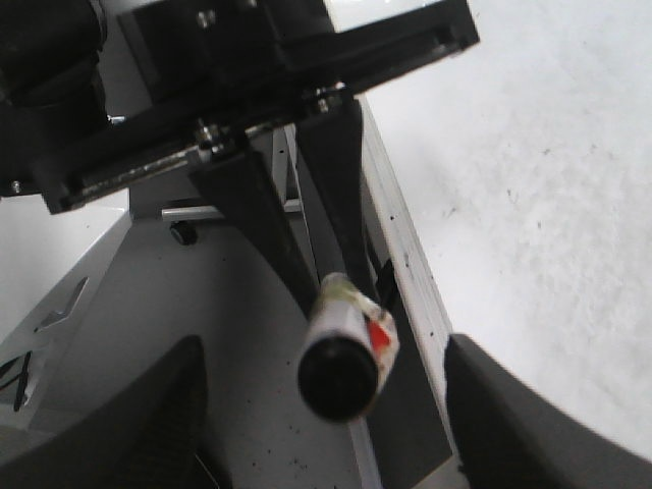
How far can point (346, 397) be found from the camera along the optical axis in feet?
0.29

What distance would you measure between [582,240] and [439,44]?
0.12 m

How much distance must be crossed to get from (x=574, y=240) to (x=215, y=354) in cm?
101.2

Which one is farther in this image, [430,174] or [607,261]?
[430,174]

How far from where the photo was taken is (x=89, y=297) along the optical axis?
0.44m

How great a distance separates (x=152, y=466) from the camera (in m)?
0.08

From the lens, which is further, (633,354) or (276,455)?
(276,455)

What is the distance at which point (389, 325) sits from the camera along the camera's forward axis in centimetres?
13.7

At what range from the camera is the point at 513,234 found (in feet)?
0.84

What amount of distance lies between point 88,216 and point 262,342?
77.5 cm

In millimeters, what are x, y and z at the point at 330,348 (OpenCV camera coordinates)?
(0, 20, 89)

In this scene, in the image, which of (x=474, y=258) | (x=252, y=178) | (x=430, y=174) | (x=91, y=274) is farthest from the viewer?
(x=91, y=274)

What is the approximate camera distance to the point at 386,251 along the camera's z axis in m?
0.32

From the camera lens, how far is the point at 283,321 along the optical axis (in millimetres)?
1159

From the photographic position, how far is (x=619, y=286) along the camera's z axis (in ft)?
0.71

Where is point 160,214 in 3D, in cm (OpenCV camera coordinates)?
(-44.6, -5.1, 131.6)

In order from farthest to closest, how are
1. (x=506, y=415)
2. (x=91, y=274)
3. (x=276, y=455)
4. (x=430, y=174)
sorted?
1. (x=276, y=455)
2. (x=91, y=274)
3. (x=430, y=174)
4. (x=506, y=415)

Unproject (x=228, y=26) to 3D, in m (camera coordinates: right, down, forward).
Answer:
(-0.029, -0.058, 0.142)

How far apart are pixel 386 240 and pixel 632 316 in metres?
0.14

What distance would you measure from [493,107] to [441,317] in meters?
0.12

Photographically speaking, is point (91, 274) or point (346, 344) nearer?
point (346, 344)

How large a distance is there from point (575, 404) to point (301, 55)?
17.9cm

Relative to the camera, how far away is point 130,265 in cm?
127.7
